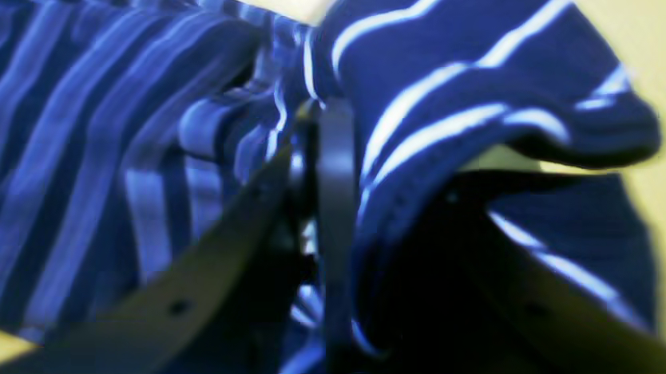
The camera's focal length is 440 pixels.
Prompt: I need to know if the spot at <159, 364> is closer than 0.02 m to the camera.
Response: no

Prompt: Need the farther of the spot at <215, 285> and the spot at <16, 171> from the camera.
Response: the spot at <16, 171>

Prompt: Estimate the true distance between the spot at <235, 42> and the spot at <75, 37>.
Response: 0.080 m

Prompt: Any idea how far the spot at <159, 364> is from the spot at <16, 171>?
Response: 0.208 m

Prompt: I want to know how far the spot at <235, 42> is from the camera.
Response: 0.217 m

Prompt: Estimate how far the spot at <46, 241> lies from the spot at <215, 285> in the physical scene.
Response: 0.187 m

